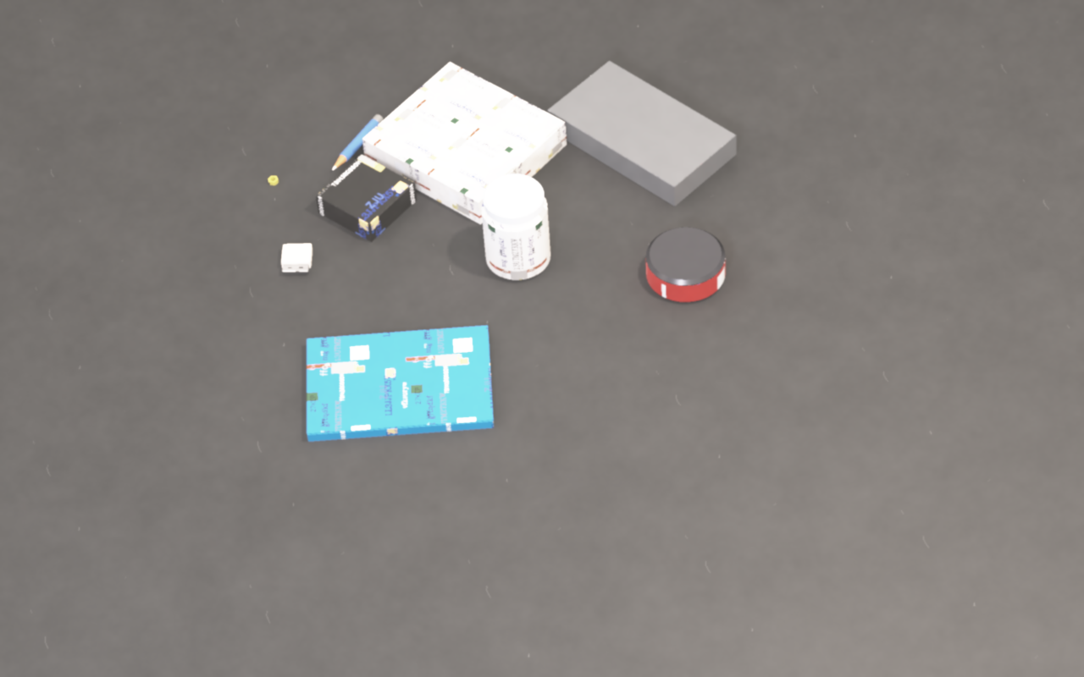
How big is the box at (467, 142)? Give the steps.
Physical size: about 17.5 cm
Opposite edges: (400, 105), (530, 177)
Apparent size = sqrt((530 - 400)^2 + (177 - 105)^2) = 149 px
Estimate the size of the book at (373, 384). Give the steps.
Physical size: about 19.2 cm
Opposite edges: (307, 390), (490, 376)
Apparent size = sqrt((490 - 307)^2 + (390 - 376)^2) = 184 px
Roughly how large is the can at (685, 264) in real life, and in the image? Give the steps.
Physical size: about 8.4 cm
Opposite edges: (646, 264), (725, 264)
Apparent size = 725 - 646 = 79 px
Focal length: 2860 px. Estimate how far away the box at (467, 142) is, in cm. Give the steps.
Depth = focal length * physical size / apparent size = 2860 * 17.5 / 149 = 335.9 cm
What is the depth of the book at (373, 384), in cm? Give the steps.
Depth = focal length * physical size / apparent size = 2860 * 19.2 / 184 = 298.4 cm
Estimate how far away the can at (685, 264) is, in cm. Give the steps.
Depth = focal length * physical size / apparent size = 2860 * 8.4 / 79 = 304.1 cm
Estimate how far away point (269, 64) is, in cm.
333.5
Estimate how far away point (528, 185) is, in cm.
304.2
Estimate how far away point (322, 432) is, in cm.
294.9
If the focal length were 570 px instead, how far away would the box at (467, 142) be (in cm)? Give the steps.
Depth = focal length * physical size / apparent size = 570 * 17.5 / 149 = 66.9 cm
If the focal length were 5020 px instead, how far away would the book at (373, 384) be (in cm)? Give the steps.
Depth = focal length * physical size / apparent size = 5020 * 19.2 / 184 = 523.8 cm
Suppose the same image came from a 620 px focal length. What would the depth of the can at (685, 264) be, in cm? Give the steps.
Depth = focal length * physical size / apparent size = 620 * 8.4 / 79 = 65.9 cm
